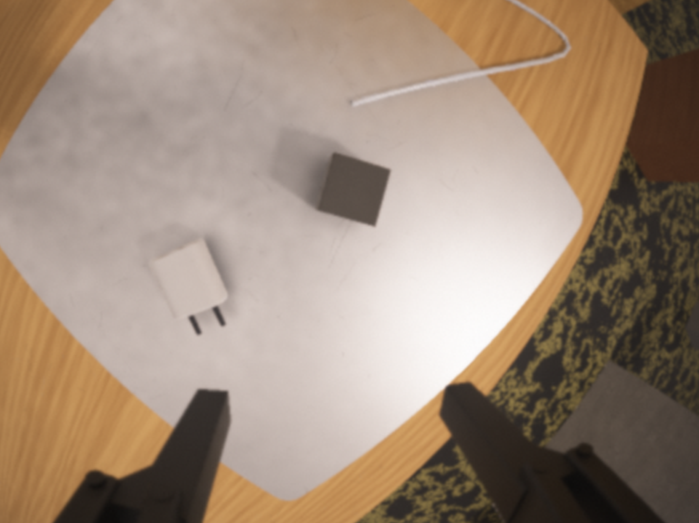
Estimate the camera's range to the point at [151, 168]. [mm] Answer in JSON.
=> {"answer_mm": 200}
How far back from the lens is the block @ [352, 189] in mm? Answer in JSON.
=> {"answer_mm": 189}
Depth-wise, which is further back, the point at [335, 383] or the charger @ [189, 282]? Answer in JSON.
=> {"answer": "point at [335, 383]"}
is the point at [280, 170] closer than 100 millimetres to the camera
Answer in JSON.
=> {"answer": false}
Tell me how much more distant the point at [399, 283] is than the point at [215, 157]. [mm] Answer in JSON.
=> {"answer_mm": 34}
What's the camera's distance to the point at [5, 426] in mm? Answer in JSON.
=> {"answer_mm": 213}
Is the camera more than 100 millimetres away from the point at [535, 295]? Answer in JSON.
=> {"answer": true}
